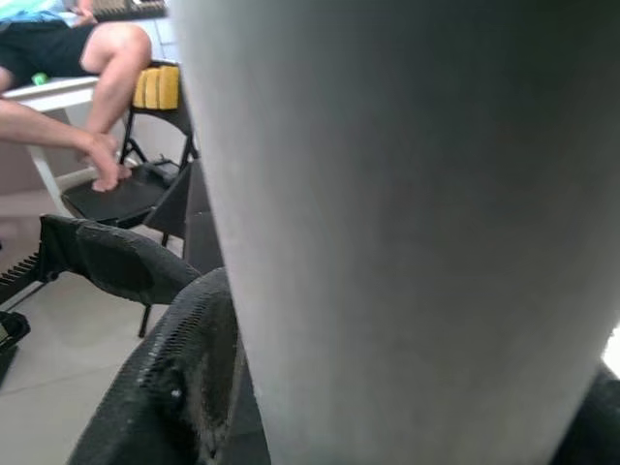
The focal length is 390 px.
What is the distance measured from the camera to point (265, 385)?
0.199 ft

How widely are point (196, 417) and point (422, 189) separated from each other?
4.9cm

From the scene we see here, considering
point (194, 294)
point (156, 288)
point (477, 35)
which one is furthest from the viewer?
point (156, 288)

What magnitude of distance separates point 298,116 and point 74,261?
0.176m

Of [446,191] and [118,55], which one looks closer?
[446,191]

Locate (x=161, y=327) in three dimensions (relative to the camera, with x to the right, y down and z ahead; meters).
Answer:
(-0.026, 0.017, 0.067)

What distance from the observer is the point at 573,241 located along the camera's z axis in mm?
48

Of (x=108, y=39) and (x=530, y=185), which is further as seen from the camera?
(x=108, y=39)

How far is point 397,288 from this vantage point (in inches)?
1.94

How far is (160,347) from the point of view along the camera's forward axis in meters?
0.063

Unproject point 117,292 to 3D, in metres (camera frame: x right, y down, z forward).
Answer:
(-0.088, 0.029, 0.177)

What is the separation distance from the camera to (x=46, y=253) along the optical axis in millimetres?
180

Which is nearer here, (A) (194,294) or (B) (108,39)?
(A) (194,294)

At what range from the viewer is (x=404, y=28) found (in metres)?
0.038

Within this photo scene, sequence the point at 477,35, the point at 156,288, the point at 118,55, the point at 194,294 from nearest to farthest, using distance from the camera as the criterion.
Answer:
the point at 477,35
the point at 194,294
the point at 156,288
the point at 118,55

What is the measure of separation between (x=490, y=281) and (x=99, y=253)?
0.561ft

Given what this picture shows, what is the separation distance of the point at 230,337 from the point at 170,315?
1.1 cm

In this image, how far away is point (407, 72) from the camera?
4.0cm

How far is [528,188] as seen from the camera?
4.4 cm

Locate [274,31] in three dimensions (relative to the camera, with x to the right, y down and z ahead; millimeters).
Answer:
(-4, -21, 41)

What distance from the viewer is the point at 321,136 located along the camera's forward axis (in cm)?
4.4

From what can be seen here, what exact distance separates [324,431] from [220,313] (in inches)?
1.09
